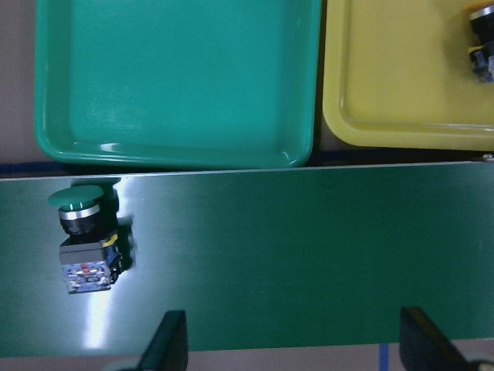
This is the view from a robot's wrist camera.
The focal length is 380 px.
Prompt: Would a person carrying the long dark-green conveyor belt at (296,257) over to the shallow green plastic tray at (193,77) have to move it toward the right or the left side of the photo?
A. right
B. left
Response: B. left

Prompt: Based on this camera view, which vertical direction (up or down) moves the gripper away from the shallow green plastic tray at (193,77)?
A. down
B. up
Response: A. down

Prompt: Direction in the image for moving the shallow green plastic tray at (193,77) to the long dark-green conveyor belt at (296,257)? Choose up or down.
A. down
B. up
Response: A. down

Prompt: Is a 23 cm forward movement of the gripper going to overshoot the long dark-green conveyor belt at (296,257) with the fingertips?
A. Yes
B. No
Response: A. Yes

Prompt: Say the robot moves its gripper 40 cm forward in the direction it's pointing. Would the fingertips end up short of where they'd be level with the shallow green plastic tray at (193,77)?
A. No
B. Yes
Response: A. No

